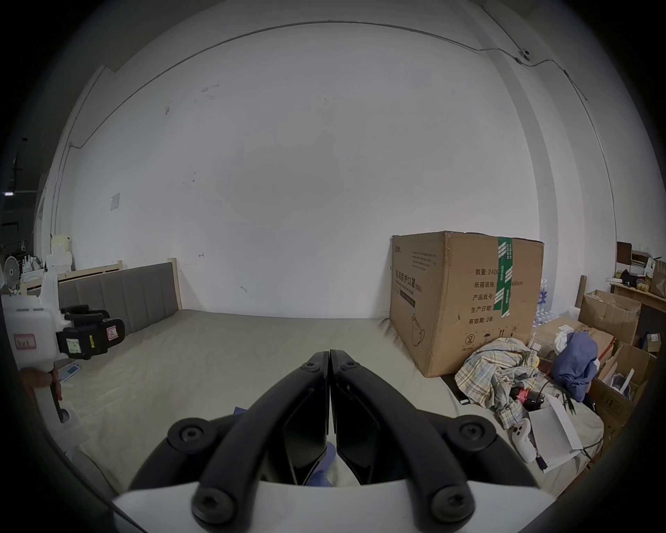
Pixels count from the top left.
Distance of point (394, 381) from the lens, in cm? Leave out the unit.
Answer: 56.2
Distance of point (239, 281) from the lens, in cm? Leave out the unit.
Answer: 117.0
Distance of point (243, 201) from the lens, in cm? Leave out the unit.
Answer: 110.8
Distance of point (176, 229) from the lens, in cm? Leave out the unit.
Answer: 113.3
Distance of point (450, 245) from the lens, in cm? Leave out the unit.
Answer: 50.8
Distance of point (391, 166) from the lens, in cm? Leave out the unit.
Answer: 105.5
